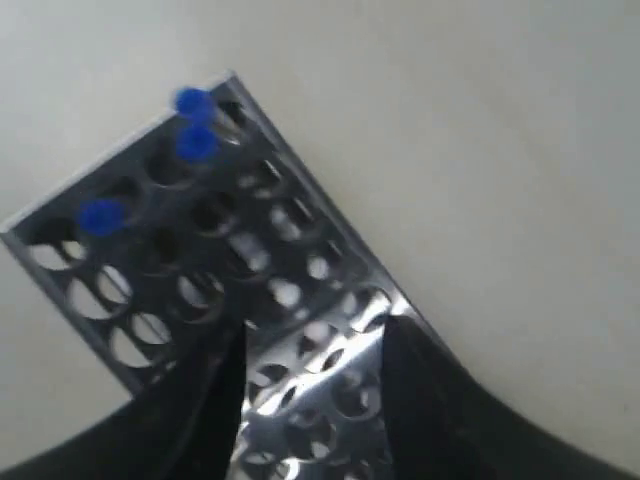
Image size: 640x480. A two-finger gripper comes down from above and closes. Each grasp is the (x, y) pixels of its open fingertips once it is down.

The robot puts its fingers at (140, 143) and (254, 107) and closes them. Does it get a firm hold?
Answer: Yes

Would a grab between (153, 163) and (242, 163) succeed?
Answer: No

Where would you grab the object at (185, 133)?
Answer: [[149, 119], [238, 116]]

